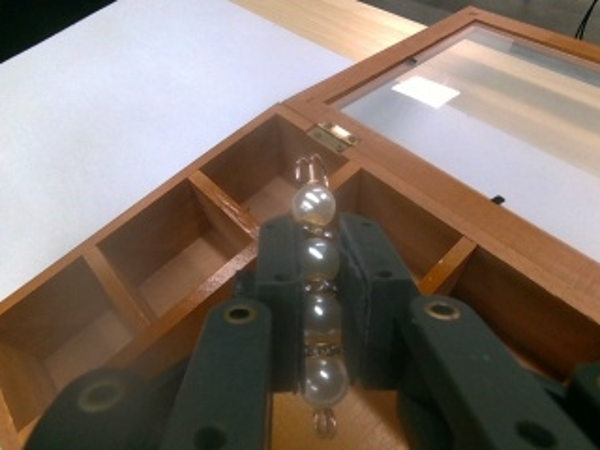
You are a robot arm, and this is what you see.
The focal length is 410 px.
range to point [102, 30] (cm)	40.5
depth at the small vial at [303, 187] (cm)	Small vial not found
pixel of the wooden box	[164, 272]
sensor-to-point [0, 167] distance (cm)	30.6
